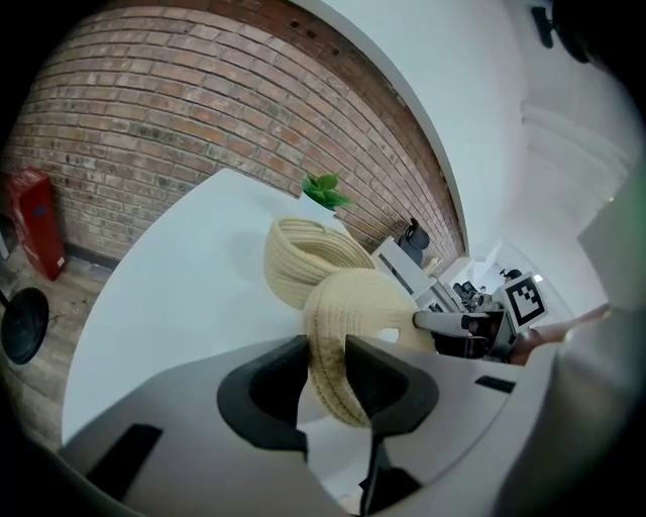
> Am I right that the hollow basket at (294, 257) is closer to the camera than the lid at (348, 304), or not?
no
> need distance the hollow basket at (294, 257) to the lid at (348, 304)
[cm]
The actual distance between the hollow basket at (294, 257) and the lid at (348, 304) is close to 9 cm.
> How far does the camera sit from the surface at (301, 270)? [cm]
From the lens, the surface at (301, 270) is about 18 cm away.
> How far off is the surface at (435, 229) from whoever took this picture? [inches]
The surface at (435, 229) lies at roughly 51 in from the camera.
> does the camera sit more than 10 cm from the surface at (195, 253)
yes
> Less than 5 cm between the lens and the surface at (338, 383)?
no
